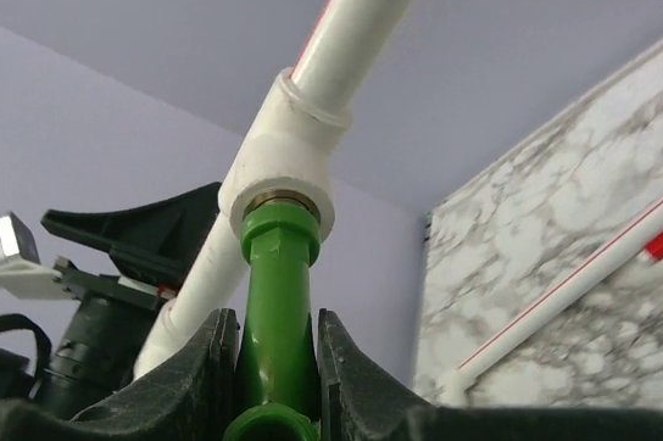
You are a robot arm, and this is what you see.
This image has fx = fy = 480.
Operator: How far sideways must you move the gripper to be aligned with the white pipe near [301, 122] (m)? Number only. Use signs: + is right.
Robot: +0.007
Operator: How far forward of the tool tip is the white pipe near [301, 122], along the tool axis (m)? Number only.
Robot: 0.068
